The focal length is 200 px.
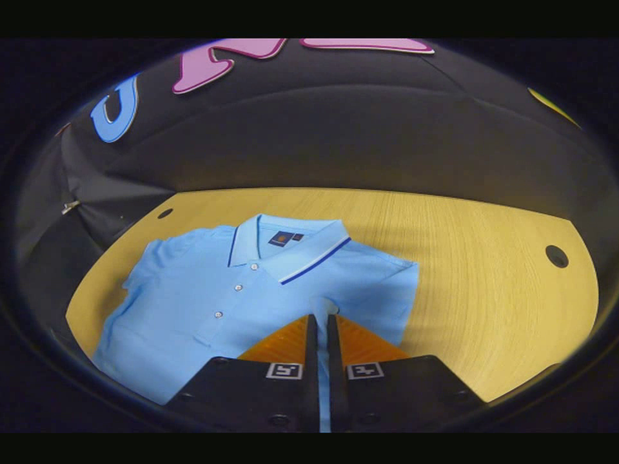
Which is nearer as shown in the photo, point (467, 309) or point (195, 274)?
point (467, 309)

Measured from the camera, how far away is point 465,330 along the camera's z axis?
131 millimetres

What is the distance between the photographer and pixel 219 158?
1.201ft

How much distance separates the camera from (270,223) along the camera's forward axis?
1.042 ft

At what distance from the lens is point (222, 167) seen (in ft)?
1.30

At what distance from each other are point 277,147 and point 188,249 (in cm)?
26.4

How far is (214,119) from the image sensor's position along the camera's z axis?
0.26m

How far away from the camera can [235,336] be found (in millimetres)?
170

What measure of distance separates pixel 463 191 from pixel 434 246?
0.17 meters

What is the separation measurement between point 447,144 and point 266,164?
33.7cm

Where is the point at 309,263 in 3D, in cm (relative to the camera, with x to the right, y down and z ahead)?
(0.0, 4.3, 23.8)

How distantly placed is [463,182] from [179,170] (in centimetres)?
66.4

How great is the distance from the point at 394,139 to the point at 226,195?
40.0 cm

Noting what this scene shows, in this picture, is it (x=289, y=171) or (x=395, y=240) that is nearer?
(x=395, y=240)

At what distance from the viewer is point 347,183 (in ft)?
1.21

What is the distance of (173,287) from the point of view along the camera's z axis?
0.774 feet

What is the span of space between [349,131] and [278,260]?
0.782 feet

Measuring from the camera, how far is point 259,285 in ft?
0.74

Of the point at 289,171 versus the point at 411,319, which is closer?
the point at 411,319

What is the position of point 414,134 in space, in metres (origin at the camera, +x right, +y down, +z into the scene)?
(0.151, -0.170, 0.218)

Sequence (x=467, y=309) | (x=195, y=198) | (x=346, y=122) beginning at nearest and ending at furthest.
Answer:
(x=467, y=309)
(x=346, y=122)
(x=195, y=198)

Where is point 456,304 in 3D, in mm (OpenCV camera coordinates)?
(172, 93, 162)

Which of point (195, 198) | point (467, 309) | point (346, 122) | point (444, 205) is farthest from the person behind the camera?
point (195, 198)
